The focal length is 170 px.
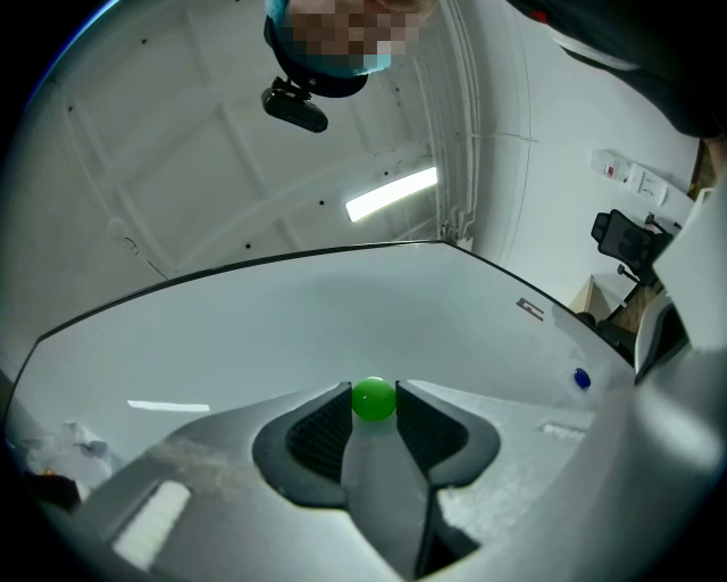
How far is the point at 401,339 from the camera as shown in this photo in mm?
165

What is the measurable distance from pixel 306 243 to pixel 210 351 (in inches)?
85.19

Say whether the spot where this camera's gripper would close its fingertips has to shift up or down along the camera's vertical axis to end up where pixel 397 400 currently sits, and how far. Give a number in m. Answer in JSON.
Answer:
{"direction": "down", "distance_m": 0.020}

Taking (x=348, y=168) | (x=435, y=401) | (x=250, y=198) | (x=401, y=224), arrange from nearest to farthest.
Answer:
1. (x=435, y=401)
2. (x=250, y=198)
3. (x=348, y=168)
4. (x=401, y=224)

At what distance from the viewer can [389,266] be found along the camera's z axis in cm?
30.7

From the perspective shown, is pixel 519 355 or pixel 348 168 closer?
pixel 519 355

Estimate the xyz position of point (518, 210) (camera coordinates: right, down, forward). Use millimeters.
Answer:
(2366, -1298, 2002)

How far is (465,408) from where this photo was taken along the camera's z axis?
6.2 centimetres

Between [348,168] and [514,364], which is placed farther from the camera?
[348,168]

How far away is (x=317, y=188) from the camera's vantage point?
1.810 metres

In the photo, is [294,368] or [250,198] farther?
[250,198]

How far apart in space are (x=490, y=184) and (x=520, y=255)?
1.295m

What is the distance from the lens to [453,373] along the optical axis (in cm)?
13.6

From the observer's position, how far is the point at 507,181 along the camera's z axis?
189.8 cm

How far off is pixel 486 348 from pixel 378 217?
249.6 centimetres

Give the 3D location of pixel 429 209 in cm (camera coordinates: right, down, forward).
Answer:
(108.6, -144.9, 268.1)

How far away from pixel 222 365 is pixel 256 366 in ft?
0.106

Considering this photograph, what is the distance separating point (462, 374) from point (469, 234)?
11.337ft

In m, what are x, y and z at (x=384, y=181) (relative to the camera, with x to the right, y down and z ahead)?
(0.250, -1.586, 2.155)

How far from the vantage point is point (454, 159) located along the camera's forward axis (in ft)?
6.441

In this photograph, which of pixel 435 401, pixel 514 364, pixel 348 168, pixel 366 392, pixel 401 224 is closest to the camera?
pixel 435 401

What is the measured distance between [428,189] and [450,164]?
52.3cm

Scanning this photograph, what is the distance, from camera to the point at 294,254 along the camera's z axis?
311 millimetres

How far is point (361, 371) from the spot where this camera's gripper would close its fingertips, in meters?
0.027

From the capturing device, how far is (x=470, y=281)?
0.974 feet

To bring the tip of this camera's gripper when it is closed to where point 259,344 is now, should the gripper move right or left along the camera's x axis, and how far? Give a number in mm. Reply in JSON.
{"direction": "left", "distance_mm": 106}

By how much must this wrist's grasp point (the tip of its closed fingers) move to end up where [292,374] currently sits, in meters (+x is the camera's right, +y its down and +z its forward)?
(-0.066, 0.010, 0.012)
